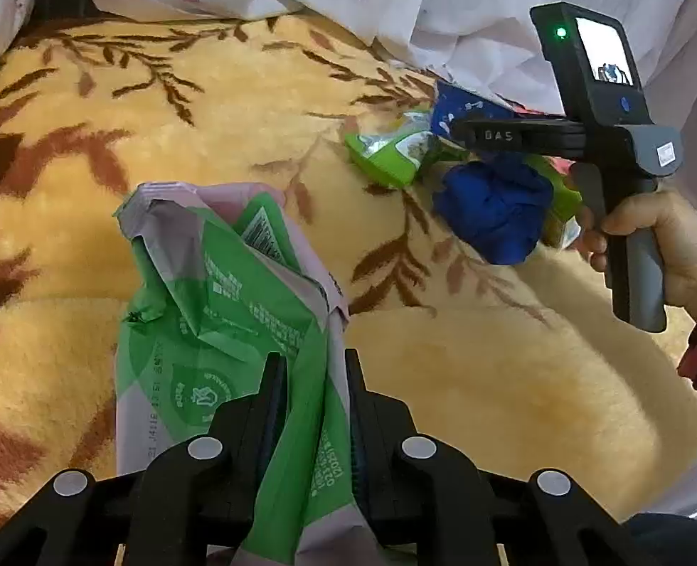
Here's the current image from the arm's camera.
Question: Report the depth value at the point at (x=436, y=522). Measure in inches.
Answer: Approximately 2.5 inches

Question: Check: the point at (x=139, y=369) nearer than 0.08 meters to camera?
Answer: No

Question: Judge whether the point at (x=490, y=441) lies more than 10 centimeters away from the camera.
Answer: Yes

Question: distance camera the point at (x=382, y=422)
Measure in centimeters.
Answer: Approximately 9.0 centimeters

